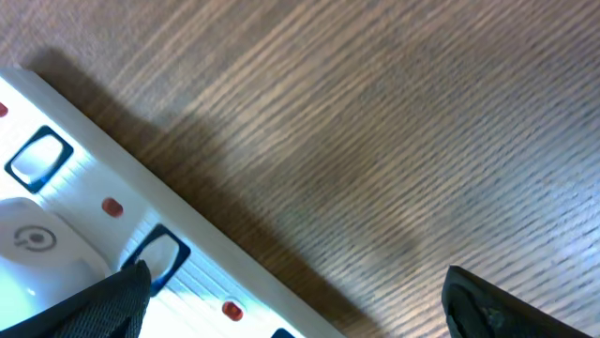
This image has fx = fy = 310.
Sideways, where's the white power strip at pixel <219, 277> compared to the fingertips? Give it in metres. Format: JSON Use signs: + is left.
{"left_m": 0.026}
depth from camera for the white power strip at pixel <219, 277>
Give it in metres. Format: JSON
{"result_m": 0.101}
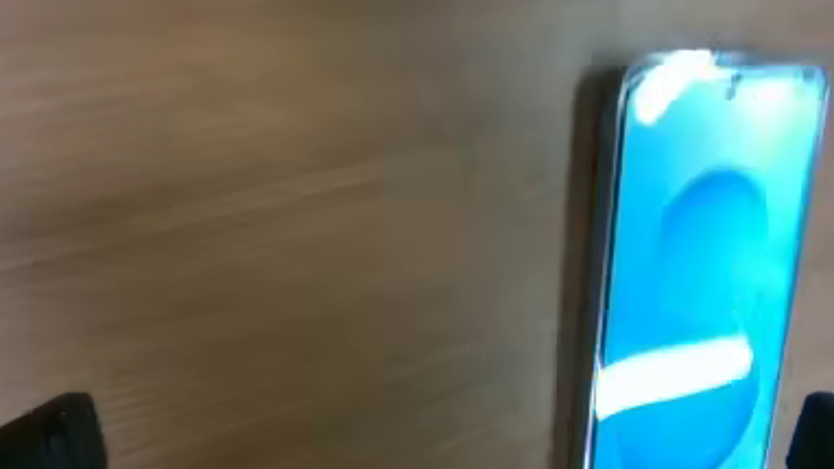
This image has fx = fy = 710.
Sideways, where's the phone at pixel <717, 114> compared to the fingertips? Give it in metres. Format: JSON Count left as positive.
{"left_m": -0.066}
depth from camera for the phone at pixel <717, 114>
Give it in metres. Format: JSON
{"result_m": 0.173}
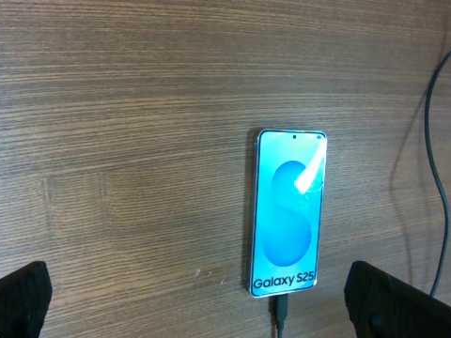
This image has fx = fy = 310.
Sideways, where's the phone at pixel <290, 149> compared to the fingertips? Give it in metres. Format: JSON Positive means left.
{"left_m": -0.077}
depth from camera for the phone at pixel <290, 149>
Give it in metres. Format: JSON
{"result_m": 0.259}
